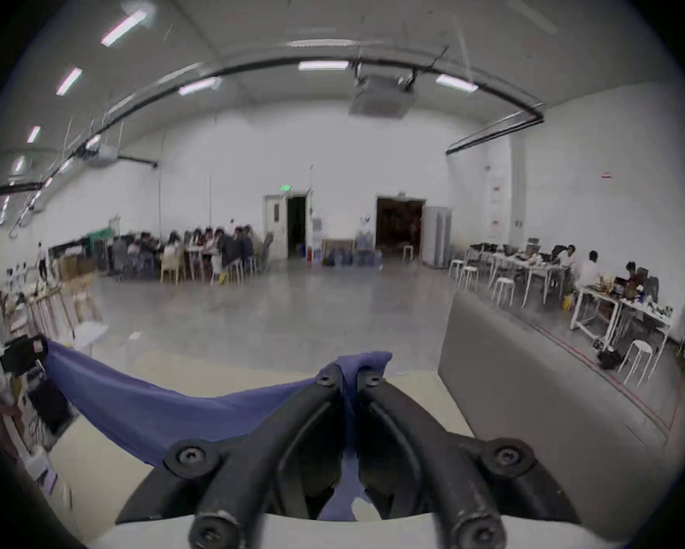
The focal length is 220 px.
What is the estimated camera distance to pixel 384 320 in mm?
3008

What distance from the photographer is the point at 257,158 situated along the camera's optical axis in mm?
5995

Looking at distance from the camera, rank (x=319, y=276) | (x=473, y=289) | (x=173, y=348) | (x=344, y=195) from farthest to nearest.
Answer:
(x=344, y=195) > (x=319, y=276) > (x=473, y=289) > (x=173, y=348)

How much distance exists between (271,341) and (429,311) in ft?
7.828

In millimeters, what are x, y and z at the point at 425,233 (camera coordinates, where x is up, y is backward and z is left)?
(1313, -6571, -2635)

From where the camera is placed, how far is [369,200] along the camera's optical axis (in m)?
6.544

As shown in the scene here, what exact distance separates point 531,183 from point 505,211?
53.99 inches

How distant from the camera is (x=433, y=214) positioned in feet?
19.596

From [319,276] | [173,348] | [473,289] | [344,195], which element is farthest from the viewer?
[344,195]

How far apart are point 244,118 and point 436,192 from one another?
6.528 metres

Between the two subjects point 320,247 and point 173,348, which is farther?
point 320,247

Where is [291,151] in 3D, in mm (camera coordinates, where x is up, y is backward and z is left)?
(3790, -6024, 1600)

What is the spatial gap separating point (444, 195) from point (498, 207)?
1.977 m

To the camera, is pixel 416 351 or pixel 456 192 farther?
pixel 456 192

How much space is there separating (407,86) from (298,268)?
495.8cm

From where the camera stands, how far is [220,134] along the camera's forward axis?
564.8 cm

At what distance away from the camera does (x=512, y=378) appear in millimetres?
527

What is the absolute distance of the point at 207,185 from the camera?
608.1 cm

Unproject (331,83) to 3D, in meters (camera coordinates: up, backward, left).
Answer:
(5.398, -4.669, 0.343)

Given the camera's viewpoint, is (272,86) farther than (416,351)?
Yes

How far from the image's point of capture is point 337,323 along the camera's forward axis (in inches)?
115.90

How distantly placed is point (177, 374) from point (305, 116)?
7291 millimetres

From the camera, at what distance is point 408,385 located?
106.0 centimetres
